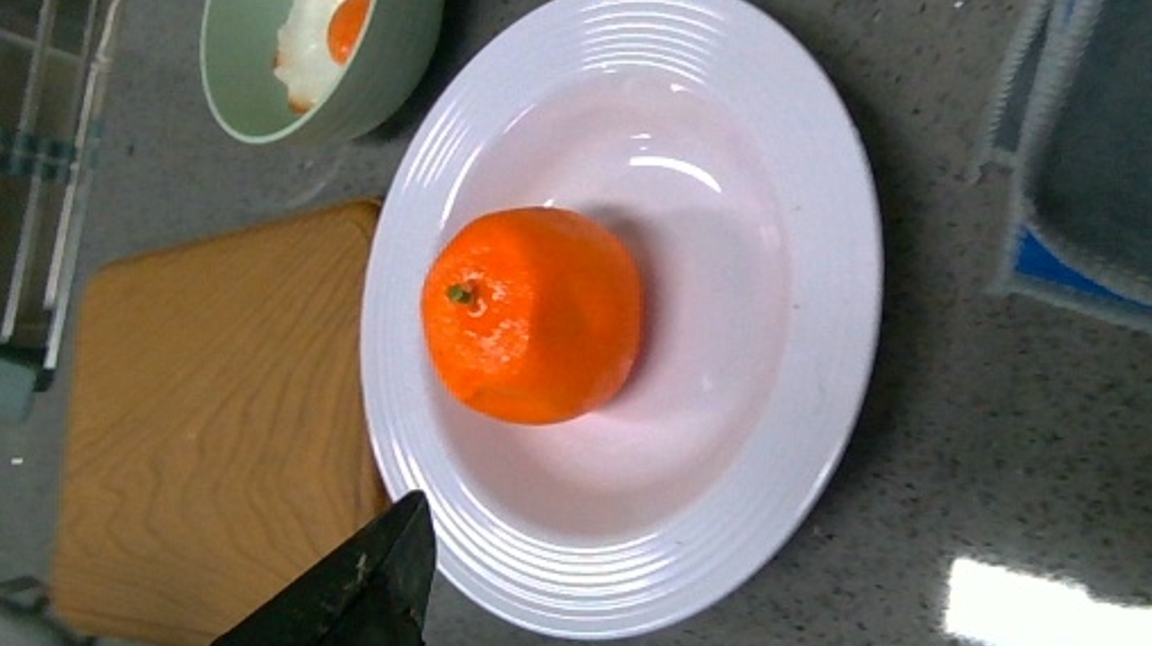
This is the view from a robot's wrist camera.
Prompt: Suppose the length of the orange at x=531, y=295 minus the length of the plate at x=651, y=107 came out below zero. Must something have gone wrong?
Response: no

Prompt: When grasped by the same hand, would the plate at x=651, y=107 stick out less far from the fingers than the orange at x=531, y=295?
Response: no

